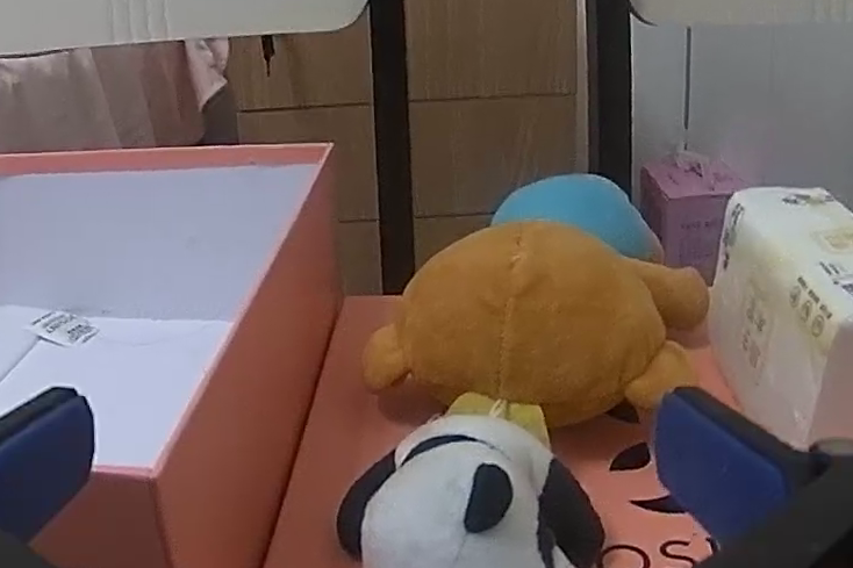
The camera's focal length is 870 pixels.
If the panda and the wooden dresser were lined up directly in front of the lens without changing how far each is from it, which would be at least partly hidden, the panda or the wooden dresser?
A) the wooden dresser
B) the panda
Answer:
A
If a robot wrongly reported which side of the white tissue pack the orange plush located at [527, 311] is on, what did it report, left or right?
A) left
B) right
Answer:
B
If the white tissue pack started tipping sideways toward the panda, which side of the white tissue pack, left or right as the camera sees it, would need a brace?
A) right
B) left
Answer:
B
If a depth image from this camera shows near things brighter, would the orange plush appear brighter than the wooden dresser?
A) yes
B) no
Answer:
A
